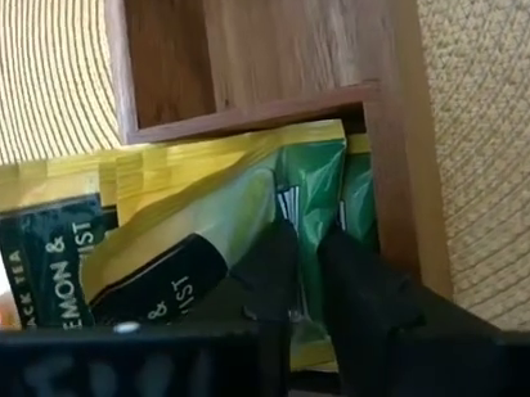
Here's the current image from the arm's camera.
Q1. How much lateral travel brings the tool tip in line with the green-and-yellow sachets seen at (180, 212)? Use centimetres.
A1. 3.2 to the left

